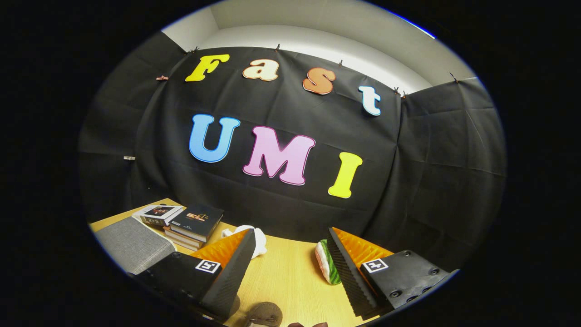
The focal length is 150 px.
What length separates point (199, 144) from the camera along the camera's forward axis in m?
0.742

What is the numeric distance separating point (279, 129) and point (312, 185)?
0.410 m

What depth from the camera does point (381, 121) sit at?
0.885 m

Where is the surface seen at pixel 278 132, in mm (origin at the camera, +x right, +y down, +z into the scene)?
(-92, -233, 803)

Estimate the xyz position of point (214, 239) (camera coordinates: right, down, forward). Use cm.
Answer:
(-36.2, 36.1, 53.3)

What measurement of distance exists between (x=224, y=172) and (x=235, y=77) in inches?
27.27

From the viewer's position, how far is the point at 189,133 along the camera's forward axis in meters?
0.723

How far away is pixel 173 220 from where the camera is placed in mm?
385

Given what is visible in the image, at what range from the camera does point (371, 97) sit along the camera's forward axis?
0.854 meters

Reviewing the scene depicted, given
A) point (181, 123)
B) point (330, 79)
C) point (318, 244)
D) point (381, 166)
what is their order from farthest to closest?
point (381, 166) > point (330, 79) > point (181, 123) > point (318, 244)

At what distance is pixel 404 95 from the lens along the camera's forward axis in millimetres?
870

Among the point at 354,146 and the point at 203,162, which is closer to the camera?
the point at 203,162

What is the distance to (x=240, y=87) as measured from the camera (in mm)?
739

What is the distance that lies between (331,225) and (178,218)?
86.5cm

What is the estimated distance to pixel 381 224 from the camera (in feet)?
2.774

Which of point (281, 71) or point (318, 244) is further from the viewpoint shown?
point (281, 71)

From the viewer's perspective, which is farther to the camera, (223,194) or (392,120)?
(392,120)

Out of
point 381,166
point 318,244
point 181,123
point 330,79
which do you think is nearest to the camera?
point 318,244

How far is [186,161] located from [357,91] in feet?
4.103

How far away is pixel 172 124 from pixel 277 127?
719mm

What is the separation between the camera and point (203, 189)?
76.4cm

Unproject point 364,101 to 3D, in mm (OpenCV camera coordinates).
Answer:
(477, -536, 848)

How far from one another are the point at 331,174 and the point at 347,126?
0.353 meters
